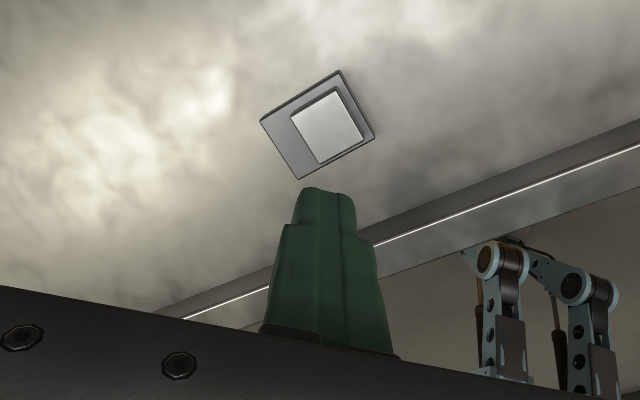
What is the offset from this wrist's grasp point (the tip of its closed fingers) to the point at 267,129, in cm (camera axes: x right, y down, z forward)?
(-5.7, -8.1, 28.2)

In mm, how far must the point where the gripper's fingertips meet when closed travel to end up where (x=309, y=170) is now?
299

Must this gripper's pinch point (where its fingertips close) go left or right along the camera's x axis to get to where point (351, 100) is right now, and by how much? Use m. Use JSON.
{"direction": "right", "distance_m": 0.031}

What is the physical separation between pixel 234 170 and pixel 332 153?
13.7 centimetres

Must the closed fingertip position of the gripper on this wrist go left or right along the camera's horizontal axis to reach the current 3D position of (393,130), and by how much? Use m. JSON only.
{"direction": "right", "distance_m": 0.081}

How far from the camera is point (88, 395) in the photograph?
0.162ft

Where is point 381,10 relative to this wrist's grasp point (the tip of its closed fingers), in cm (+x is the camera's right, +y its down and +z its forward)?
(6.0, -19.2, 24.6)

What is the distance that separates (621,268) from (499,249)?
0.833 m

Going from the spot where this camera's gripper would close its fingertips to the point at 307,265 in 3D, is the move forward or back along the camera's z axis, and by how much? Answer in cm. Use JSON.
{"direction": "back", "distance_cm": 4.9}

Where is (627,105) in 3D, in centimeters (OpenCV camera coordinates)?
(31.4, -9.6, 41.3)

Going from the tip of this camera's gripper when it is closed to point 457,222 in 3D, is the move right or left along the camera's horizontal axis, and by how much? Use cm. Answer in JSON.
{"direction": "right", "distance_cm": 14.6}

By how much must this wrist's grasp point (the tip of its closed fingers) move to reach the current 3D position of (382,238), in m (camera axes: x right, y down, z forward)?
(0.069, 0.038, 0.300)

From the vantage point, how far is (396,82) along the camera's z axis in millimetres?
425

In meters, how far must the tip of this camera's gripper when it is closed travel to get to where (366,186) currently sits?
0.330

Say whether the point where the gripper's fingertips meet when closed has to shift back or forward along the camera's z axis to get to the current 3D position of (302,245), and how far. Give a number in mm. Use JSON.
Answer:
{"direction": "back", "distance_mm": 42}

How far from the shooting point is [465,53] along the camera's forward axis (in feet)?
1.337

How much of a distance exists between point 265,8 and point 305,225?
354mm

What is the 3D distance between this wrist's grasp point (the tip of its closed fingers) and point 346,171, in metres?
0.323

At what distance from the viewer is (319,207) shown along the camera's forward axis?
0.438ft

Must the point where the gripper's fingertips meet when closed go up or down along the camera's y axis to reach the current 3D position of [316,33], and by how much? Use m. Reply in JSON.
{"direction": "up", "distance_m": 0.175}
